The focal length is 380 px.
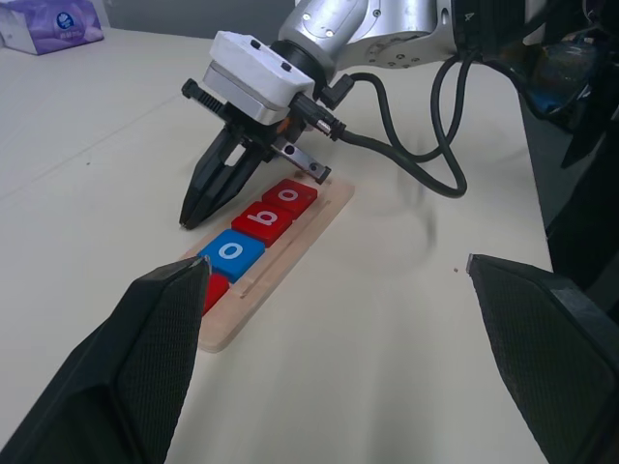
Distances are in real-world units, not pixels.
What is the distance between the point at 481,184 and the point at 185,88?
9.36 inches

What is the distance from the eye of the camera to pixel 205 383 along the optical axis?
17.3 centimetres

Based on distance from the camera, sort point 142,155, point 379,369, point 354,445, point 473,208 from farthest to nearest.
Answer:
point 142,155
point 473,208
point 379,369
point 354,445

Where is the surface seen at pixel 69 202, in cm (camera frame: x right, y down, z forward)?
(-17.9, -2.3, 28.3)

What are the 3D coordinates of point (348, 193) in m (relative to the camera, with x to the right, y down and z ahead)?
(0.030, -0.031, 0.298)

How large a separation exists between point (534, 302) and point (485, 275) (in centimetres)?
2.0

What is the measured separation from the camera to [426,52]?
0.265 m

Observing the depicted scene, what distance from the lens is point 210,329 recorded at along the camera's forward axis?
192mm

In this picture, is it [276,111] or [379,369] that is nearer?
[379,369]

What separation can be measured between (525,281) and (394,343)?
12.2cm

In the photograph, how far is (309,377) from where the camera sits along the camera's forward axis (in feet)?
0.580

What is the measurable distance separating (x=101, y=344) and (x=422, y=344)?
0.162m

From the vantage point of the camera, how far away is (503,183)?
31.2cm

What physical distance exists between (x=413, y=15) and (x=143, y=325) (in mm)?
251

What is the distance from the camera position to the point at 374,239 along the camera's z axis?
0.838 ft

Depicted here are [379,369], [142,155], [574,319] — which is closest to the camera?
[574,319]

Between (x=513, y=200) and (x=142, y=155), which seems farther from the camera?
(x=142, y=155)

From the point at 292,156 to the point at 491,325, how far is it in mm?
181

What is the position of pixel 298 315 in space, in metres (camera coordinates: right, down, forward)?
(-0.006, 0.044, 0.204)

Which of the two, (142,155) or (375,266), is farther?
(142,155)

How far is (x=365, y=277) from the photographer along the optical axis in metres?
0.228

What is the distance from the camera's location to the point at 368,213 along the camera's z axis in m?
0.279

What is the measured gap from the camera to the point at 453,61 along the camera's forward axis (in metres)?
0.267
